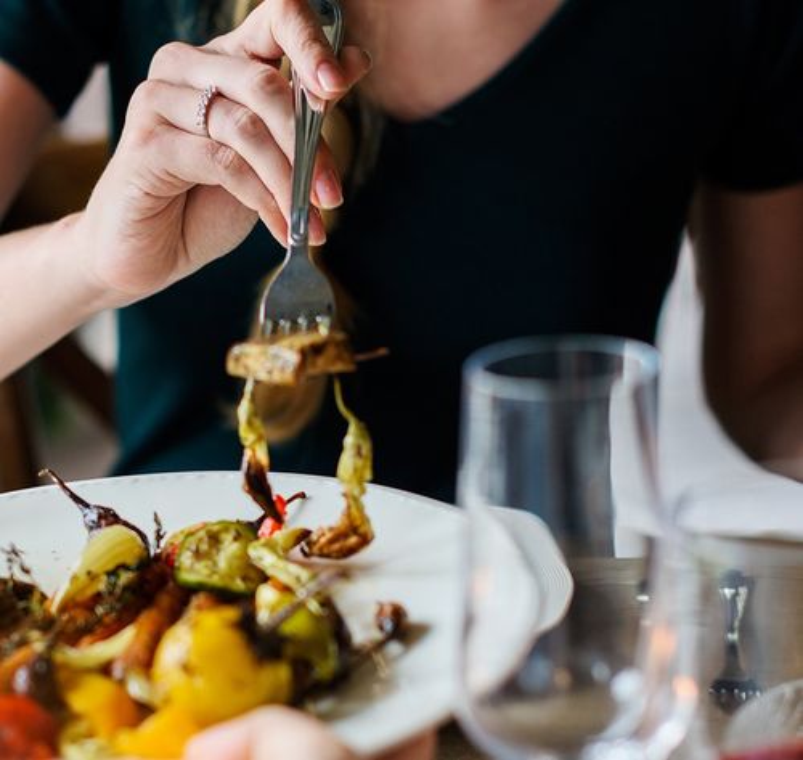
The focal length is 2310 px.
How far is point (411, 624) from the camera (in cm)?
97.8
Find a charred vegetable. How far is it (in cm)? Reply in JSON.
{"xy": [354, 492], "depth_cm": 103.6}
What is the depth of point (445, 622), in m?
0.979
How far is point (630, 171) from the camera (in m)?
1.455
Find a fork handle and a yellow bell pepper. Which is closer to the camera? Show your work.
Fork handle: at (309, 142), depth ≈ 108.5 cm
Yellow bell pepper: at (216, 669), depth ≈ 89.4 cm
Compare the depths: 89.4 < 108.5
Answer: yellow bell pepper
